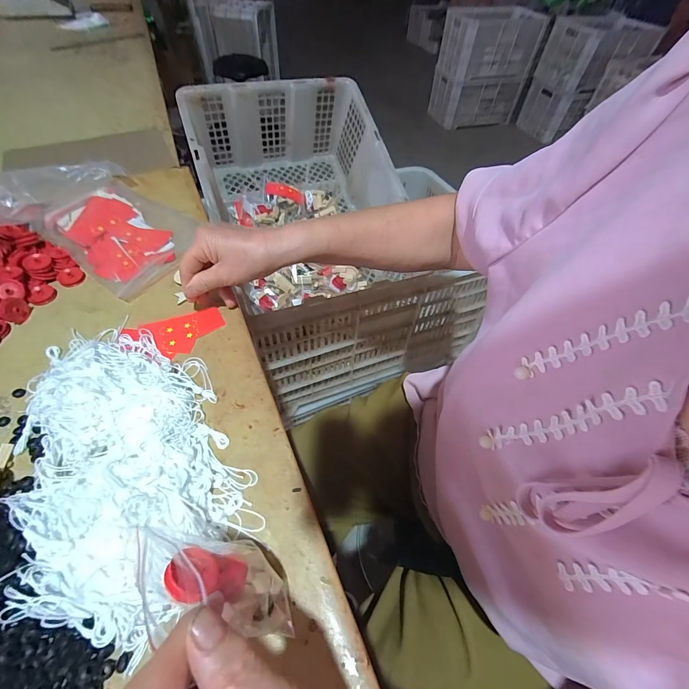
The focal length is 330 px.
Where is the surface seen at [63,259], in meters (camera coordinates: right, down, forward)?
(-0.370, -0.112, 0.430)

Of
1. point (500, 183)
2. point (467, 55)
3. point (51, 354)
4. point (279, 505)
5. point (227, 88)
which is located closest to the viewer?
point (279, 505)

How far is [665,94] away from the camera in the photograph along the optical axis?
0.572ft

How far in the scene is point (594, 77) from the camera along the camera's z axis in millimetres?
1937

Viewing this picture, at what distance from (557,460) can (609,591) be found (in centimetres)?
7.5

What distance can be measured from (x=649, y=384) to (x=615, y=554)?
0.092 m

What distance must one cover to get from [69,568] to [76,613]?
28mm

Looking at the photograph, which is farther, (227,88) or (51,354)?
(227,88)

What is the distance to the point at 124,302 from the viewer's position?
408 millimetres

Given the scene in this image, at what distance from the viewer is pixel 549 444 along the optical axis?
8.70 inches

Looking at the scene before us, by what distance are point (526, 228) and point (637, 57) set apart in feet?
8.248

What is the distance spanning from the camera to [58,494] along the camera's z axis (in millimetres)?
257

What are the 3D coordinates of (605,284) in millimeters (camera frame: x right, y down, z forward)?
(155, -36, 194)

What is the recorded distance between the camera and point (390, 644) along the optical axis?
0.334 m

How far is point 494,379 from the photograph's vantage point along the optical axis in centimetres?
26.8

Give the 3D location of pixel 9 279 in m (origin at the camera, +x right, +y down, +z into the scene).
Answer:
(-0.398, -0.077, 0.387)

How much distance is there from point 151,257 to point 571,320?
489 mm

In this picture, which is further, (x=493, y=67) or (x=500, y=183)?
(x=493, y=67)

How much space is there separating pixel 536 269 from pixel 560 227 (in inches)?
1.37

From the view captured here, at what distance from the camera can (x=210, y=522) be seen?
0.862 feet

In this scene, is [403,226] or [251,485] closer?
[251,485]

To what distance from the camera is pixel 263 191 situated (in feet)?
2.477

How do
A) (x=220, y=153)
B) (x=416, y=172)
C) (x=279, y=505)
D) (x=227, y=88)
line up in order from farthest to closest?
(x=416, y=172) → (x=220, y=153) → (x=227, y=88) → (x=279, y=505)
